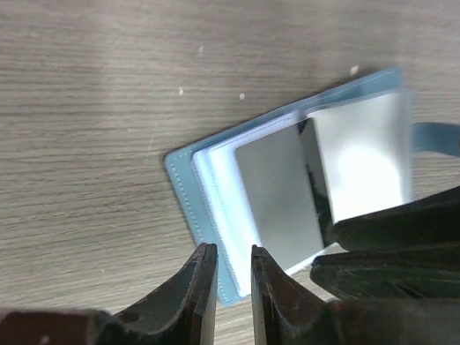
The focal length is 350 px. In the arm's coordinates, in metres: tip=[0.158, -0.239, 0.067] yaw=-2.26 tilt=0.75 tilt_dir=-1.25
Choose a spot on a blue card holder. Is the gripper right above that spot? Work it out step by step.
Blue card holder: pixel (446, 138)
Spot straight below the gripper: (193, 225)
Error right in the image ≈ 0.154 m
Error up in the image ≈ 0.045 m
Image right, in the arm's axes = (cos(yaw), sin(yaw)) = (cos(-2.26), sin(-2.26)) = (-0.636, -0.772)
Image up, in the arm's axes = (-sin(yaw), cos(yaw)) = (0.772, -0.636)
Move = error right · image right + error up · image up = 0.154 · (-0.636, -0.772) + 0.045 · (0.772, -0.636) = (-0.063, -0.148) m
Target = tip + move = (0.158, -0.239) + (-0.063, -0.148) = (0.095, -0.387) m
Length of the move = √((-0.063)² + (-0.148)²) = 0.161 m
Lined up (within 0.02 m)? 0.161 ≥ 0.02, so no
